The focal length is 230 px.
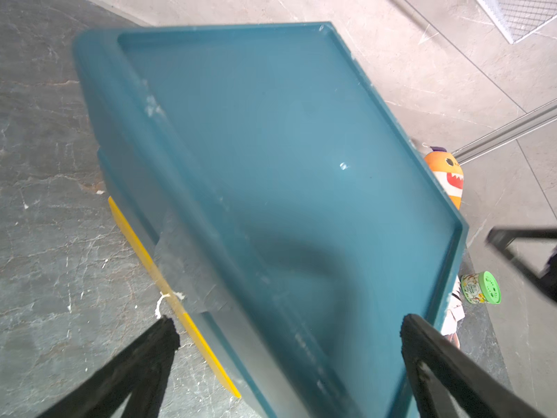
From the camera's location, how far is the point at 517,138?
62.7 centimetres

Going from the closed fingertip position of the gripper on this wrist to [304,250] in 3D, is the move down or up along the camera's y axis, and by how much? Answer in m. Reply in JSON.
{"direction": "up", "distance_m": 0.030}

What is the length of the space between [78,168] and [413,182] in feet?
1.12

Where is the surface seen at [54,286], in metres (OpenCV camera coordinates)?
(-0.212, 0.068, 0.234)

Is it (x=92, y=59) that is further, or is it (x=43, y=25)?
(x=43, y=25)

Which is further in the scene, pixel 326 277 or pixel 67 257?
pixel 67 257

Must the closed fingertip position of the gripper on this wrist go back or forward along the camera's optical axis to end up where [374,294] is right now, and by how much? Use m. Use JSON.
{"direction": "forward", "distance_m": 0.022}

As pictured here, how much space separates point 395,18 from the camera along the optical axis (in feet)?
1.27

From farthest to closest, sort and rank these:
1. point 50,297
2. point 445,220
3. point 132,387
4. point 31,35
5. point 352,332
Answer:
point 31,35
point 50,297
point 445,220
point 352,332
point 132,387

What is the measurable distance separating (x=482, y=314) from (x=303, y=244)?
0.72 metres

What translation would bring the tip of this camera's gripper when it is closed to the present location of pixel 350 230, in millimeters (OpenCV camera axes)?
(34, -36, 26)

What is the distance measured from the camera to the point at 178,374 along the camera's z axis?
0.836ft

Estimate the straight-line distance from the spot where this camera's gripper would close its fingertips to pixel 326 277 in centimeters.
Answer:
2.7

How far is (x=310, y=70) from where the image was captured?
0.15m

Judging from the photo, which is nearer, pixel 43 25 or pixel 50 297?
pixel 50 297

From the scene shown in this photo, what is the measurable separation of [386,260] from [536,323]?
76.0cm

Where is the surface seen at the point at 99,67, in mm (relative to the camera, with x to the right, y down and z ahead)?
(-58, -43, 77)

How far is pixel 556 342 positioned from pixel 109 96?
0.90 metres

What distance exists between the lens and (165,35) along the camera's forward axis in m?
0.09

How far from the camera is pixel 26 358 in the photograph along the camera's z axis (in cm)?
21.3

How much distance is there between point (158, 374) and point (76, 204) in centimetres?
25.2

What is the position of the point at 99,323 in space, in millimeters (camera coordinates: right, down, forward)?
(-174, 104, 240)

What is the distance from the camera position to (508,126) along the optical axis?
0.63m

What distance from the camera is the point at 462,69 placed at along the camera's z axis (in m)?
0.47

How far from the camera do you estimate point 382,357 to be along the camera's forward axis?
0.11m

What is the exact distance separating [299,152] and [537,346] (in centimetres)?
83.2

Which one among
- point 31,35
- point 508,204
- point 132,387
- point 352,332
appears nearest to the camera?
point 132,387
